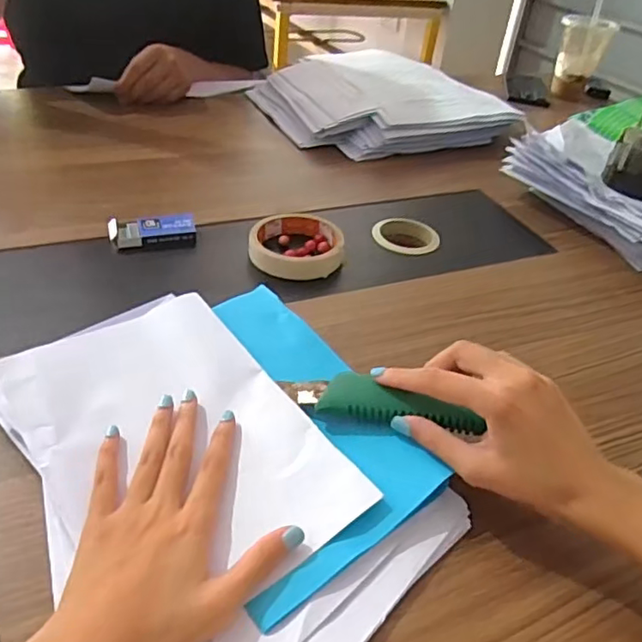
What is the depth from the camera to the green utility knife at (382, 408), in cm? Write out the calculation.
Opposite edges: (278, 385), (478, 415)
True size across the line of sight ~ 12.7 cm
Size in pixels = sqrt((478 - 278)**2 + (415 - 385)**2) = 202 px
Focal length ~ 590 px
Distance = focal length * true size / size in pixels = 590 * 12.7 / 202 = 37.1 cm
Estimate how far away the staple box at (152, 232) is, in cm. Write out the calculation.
Opposite edges: (107, 234), (196, 229)
True size across the line of sight ~ 8.4 cm
Size in pixels = sqrt((196 - 107)**2 + (234 - 229)**2) = 89 px
Distance = focal length * true size / size in pixels = 590 * 8.4 / 89 = 55.7 cm
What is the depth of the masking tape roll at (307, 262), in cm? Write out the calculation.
Opposite edges: (248, 247), (344, 247)
True size across the line of sight ~ 9.2 cm
Size in pixels = 344 - 248 = 96 px
Distance = focal length * true size / size in pixels = 590 * 9.2 / 96 = 56.5 cm
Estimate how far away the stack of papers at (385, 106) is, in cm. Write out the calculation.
Opposite edges: (247, 93), (522, 118)
True size across the line of sight ~ 39.3 cm
Size in pixels = sqrt((522 - 247)**2 + (118 - 93)**2) = 276 px
Distance = focal length * true size / size in pixels = 590 * 39.3 / 276 = 84.0 cm
